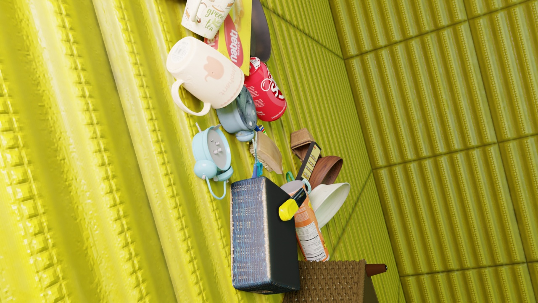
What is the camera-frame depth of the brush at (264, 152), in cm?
84.6
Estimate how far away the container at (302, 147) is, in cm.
112.4
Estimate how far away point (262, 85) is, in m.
0.815
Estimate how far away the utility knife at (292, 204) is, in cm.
75.4
